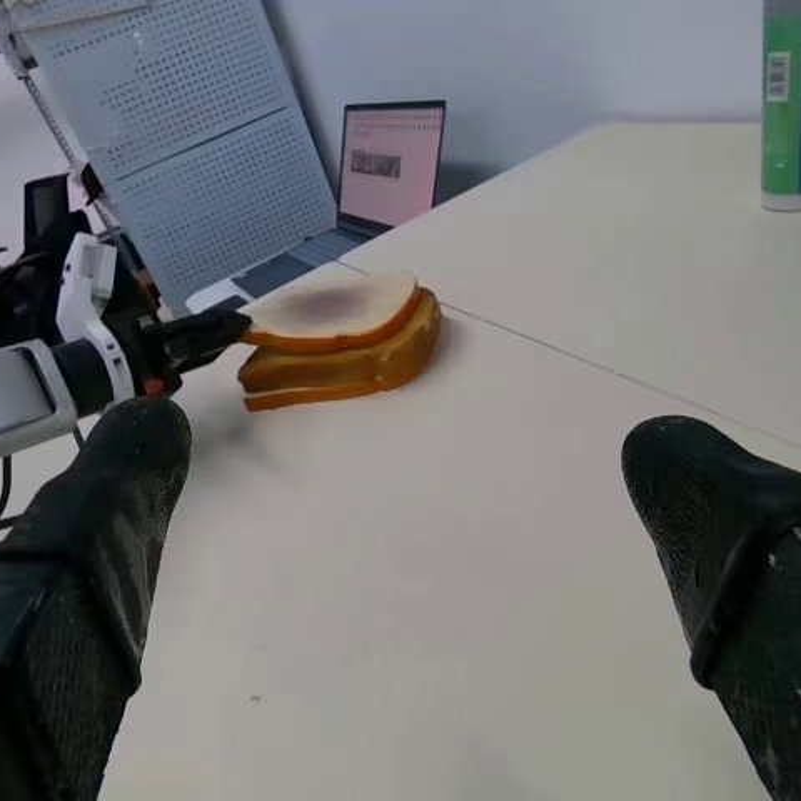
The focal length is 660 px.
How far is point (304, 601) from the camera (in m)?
0.308
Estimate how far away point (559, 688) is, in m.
0.227
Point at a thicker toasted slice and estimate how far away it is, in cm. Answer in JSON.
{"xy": [277, 379], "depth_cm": 47.0}
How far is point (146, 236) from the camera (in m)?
1.455
